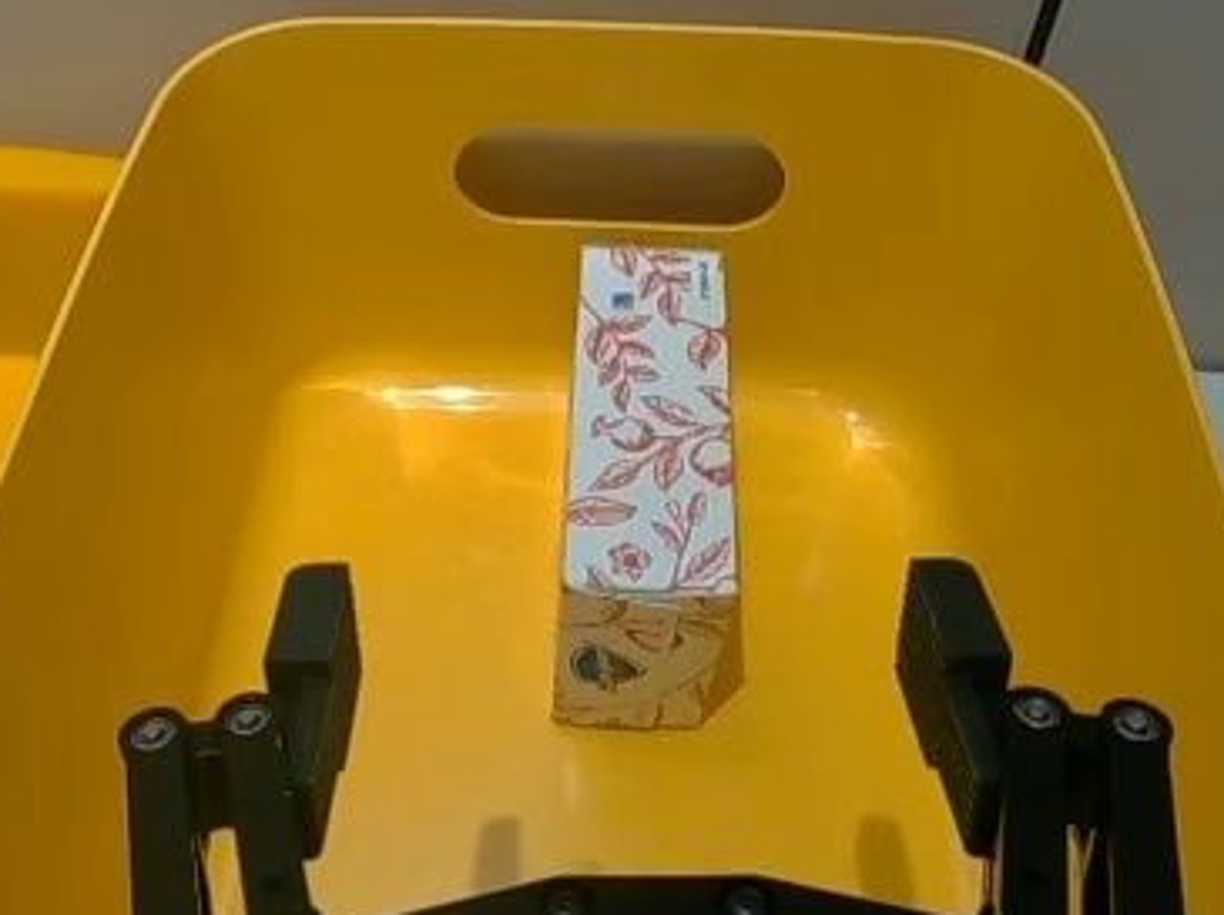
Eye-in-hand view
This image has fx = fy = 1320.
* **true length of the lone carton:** 114 millimetres
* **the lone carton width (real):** 36 millimetres
